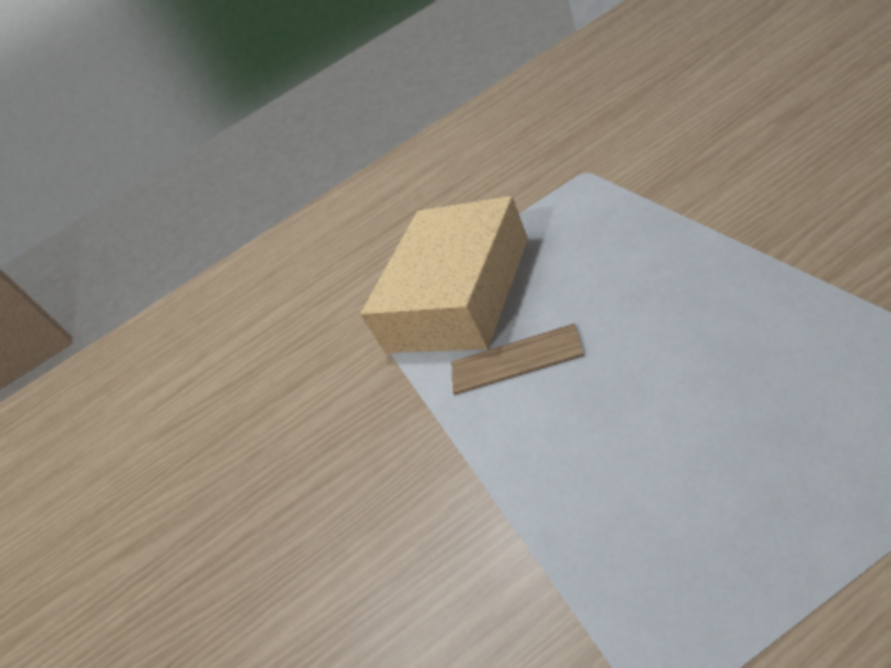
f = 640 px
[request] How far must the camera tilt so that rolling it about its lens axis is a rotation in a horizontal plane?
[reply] 52 degrees
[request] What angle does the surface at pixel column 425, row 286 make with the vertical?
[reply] 90 degrees
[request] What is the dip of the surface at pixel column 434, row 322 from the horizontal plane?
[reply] 90 degrees
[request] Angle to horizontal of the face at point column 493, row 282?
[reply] 90 degrees
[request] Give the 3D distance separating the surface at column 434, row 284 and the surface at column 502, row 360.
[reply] 3.2 in
